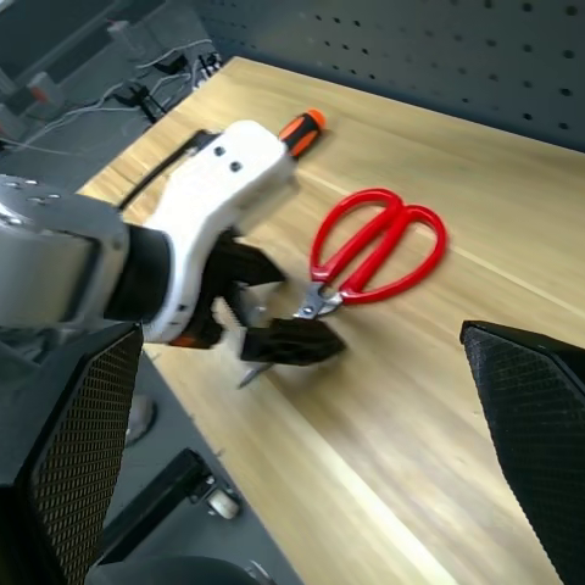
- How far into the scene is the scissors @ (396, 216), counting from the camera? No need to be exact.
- Close to 0.33 m.
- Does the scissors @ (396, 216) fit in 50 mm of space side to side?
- No.
